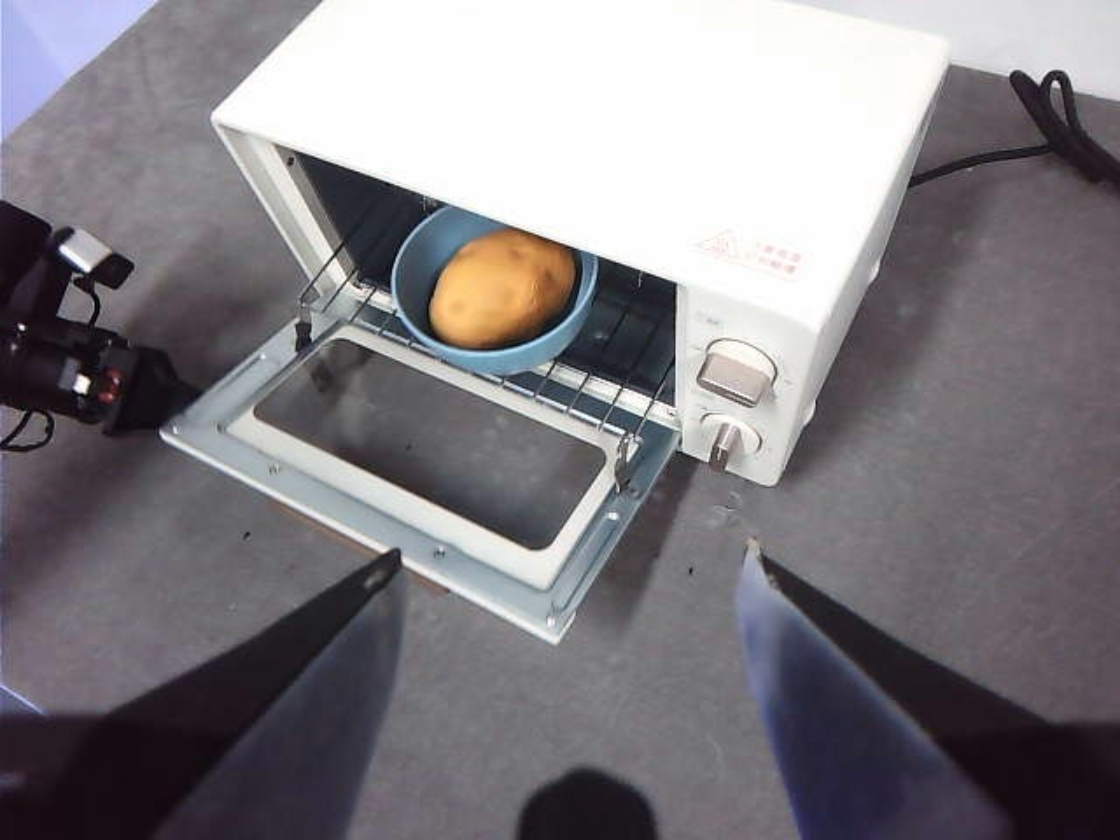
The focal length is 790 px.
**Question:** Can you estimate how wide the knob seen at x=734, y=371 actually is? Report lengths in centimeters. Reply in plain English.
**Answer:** Edge to edge, the knob seen at x=734, y=371 spans 3 cm.

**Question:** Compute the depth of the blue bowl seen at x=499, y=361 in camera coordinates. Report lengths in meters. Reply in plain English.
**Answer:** Measured from the camera, the blue bowl seen at x=499, y=361 is 0.42 m away.

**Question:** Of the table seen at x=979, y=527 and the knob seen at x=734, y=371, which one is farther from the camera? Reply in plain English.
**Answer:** Checking the knob seen at x=734, y=371 against the table seen at x=979, y=527, the farther from the camera turns out to be the table.

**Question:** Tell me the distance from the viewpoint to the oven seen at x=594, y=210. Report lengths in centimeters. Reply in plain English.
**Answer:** From the lens, the oven seen at x=594, y=210 is about 38 cm away.

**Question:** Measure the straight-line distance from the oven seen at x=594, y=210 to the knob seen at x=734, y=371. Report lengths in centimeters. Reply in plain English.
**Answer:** Going straight from the oven seen at x=594, y=210 to the knob seen at x=734, y=371 covers 10 cm.

